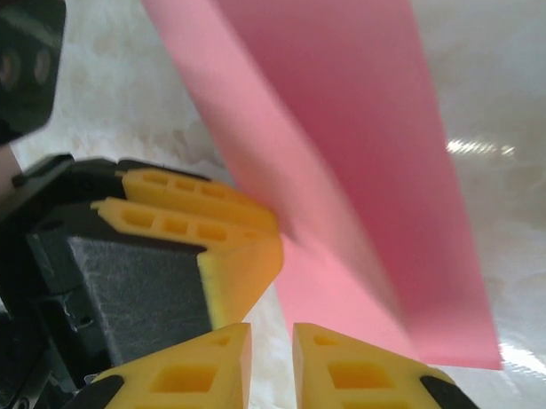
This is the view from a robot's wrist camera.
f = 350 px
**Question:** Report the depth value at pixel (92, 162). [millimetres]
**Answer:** 135 mm

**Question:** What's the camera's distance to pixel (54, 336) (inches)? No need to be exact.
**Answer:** 4 in

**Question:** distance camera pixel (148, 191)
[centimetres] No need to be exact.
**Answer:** 13 cm

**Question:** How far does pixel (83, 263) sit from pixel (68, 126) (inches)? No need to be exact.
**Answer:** 9 in

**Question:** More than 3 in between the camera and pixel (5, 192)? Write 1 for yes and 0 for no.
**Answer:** 1

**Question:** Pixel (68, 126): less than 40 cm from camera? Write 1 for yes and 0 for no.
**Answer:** 1

